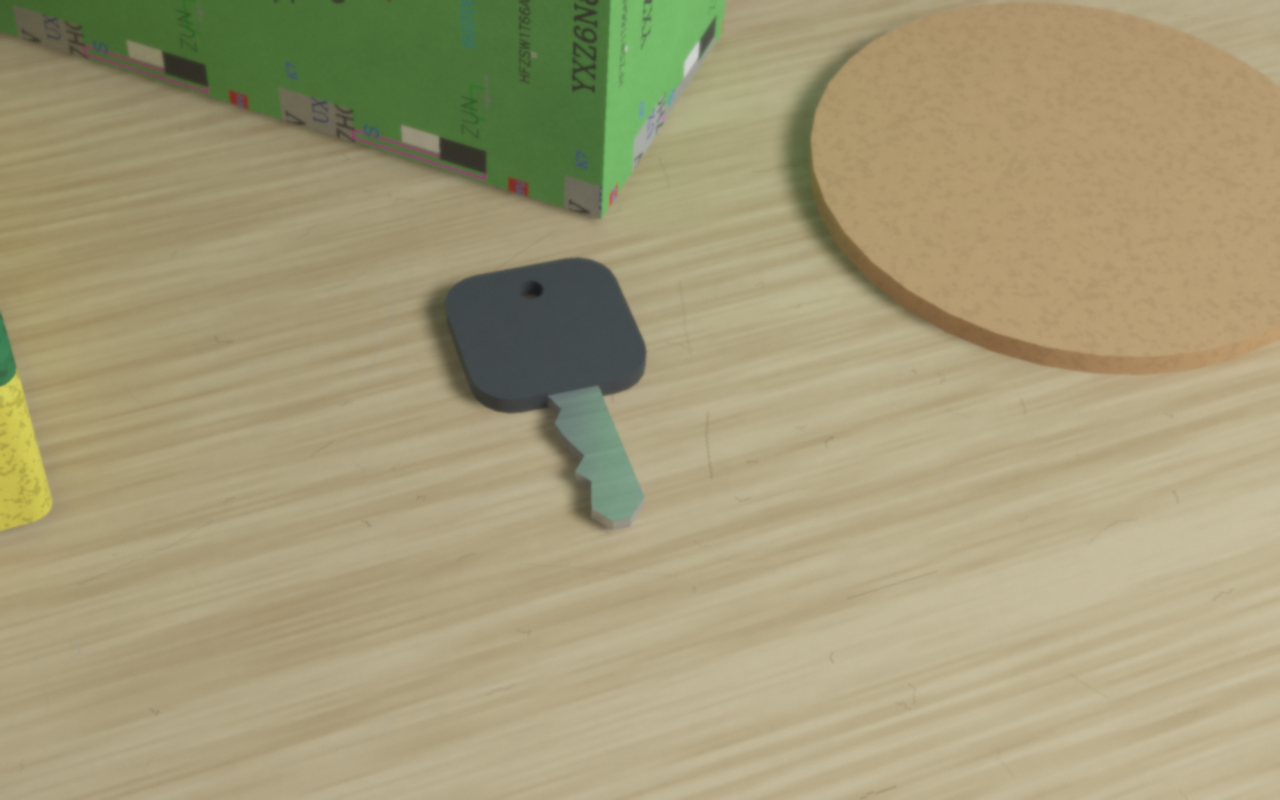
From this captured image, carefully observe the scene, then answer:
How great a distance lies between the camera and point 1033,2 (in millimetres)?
358

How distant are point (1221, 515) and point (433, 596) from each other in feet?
0.367

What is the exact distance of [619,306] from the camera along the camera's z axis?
0.990ft

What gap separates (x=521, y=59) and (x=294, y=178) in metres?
0.046

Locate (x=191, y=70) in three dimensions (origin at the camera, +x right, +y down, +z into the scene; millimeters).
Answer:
(-75, -55, 332)

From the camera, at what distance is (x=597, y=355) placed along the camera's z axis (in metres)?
0.294

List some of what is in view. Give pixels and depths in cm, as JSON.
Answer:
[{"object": "key", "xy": [557, 363], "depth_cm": 29.3}]

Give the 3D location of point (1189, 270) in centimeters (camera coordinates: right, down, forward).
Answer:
(8.6, -2.0, 31.2)

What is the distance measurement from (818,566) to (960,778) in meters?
0.037

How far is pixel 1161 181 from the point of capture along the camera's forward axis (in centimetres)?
32.6

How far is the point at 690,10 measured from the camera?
329mm

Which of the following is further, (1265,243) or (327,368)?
(1265,243)

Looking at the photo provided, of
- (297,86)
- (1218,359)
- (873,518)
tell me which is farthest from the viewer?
(297,86)

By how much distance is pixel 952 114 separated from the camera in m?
0.335

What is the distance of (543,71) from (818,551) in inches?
3.34

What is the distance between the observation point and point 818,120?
332 millimetres

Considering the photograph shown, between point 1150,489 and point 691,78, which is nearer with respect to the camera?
point 1150,489

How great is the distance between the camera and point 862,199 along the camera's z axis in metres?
0.319
